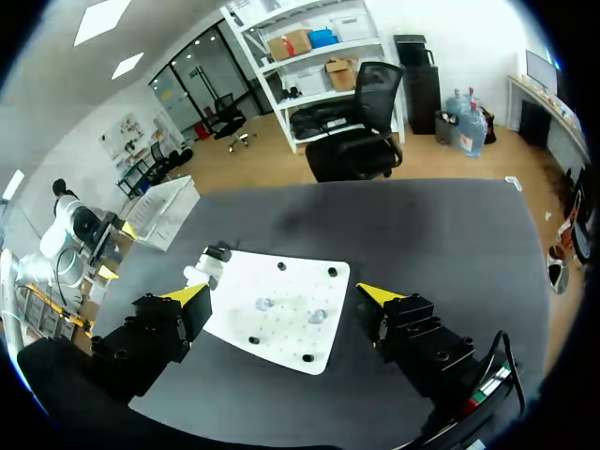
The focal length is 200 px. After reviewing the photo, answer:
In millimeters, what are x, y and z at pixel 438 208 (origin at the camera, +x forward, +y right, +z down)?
(264, 249, -17)

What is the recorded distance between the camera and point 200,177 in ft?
9.15

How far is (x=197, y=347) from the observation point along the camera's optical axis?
259mm

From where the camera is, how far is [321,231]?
333 mm

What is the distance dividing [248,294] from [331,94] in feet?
5.68

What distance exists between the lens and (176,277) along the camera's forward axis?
1.281 feet

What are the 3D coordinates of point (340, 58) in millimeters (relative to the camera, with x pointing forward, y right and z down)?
(1371, 486, -1507)

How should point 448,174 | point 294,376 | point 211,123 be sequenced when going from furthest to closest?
point 211,123 → point 448,174 → point 294,376

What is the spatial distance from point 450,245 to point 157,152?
392.5cm

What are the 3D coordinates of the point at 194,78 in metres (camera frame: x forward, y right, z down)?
(3.199, -2.087, -3.099)

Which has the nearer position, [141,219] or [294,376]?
[294,376]

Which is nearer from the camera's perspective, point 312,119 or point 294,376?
point 294,376

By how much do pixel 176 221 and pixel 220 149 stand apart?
3.19 meters

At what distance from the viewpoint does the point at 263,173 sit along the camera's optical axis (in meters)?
2.08

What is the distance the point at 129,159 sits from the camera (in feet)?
10.75

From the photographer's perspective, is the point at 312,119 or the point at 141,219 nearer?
the point at 141,219

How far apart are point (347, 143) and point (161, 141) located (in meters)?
4.98

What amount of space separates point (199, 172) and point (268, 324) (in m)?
3.20

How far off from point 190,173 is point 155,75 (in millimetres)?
3155

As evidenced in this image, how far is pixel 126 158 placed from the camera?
325.0 centimetres

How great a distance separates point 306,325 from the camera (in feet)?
0.76

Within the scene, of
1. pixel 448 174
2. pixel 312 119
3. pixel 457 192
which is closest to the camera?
pixel 457 192

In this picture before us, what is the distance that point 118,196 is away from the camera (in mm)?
2982
